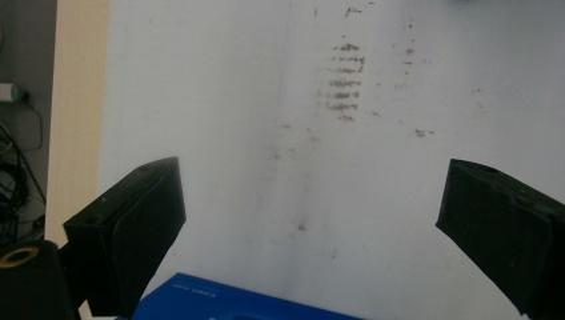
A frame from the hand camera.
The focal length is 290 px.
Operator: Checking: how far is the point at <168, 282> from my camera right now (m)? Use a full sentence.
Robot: The point at <168, 282> appears at a camera distance of 0.304 m.
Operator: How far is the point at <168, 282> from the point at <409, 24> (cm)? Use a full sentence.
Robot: The point at <168, 282> and the point at <409, 24> are 34.7 cm apart.
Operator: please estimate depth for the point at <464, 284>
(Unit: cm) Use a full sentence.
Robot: The camera is separated from the point at <464, 284> by 26.7 cm.
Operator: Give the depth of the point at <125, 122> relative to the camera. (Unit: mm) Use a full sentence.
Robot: From the lens, the point at <125, 122> is about 324 mm away.
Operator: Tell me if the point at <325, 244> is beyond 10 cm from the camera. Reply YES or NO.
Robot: YES
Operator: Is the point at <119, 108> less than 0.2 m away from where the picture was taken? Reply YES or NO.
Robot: NO
